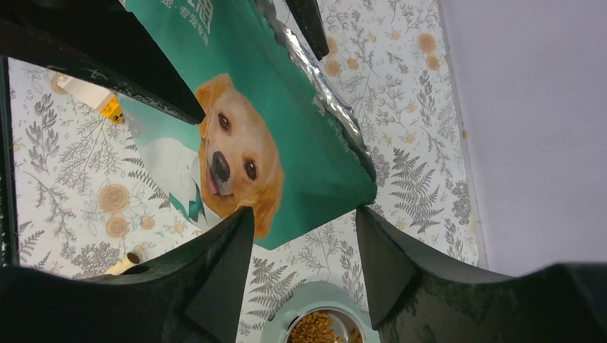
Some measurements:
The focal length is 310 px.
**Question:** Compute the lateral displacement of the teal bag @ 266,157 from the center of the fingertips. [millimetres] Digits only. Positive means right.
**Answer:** -23

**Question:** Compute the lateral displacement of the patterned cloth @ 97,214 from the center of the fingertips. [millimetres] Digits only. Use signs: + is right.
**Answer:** -288

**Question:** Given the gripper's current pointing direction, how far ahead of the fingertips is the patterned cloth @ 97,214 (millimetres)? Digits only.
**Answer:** 148

